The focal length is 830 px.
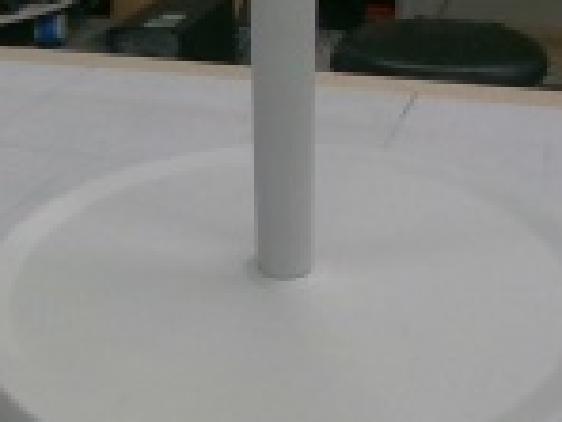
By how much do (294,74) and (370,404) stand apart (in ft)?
0.313

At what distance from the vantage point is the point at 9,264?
276 mm

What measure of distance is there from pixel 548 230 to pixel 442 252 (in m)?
0.041

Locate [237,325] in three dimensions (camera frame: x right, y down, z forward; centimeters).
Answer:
(-1.4, 3.4, 24.8)

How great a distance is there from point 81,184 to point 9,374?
0.153 m

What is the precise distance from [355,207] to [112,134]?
0.154 m

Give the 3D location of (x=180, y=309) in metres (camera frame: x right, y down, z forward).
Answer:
(-0.032, 0.031, 0.254)

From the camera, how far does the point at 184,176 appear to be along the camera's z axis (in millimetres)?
343

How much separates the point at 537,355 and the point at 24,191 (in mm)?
225

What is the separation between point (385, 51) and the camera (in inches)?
50.19

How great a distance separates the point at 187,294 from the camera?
0.859 ft

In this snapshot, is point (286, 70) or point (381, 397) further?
point (286, 70)

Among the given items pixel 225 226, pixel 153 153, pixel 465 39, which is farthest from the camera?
pixel 465 39

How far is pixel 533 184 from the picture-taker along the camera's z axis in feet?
1.187

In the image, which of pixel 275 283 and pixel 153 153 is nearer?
pixel 275 283

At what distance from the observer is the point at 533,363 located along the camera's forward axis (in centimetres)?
23.2

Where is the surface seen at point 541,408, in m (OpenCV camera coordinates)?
(0.065, 0.050, 0.215)

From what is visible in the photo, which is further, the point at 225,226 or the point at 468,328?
the point at 225,226

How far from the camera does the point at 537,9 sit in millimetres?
1978

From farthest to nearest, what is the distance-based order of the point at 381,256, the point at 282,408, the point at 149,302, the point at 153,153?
the point at 153,153
the point at 381,256
the point at 149,302
the point at 282,408

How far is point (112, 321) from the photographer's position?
0.247 metres

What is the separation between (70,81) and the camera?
49.8 centimetres

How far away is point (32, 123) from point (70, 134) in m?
0.030
